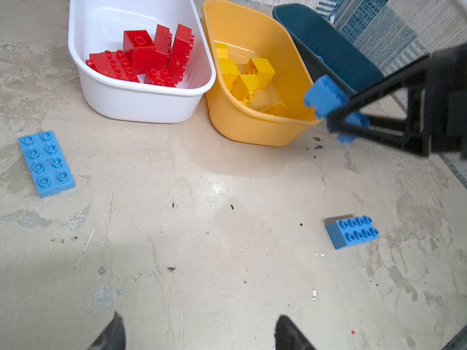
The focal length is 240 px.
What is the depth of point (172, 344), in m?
0.208
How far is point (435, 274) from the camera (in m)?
0.357
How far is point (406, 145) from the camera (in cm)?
19.3
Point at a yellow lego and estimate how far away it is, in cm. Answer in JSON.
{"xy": [257, 67], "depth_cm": 39.6}
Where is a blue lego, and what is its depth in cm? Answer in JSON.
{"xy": [42, 153], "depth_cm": 23.9}
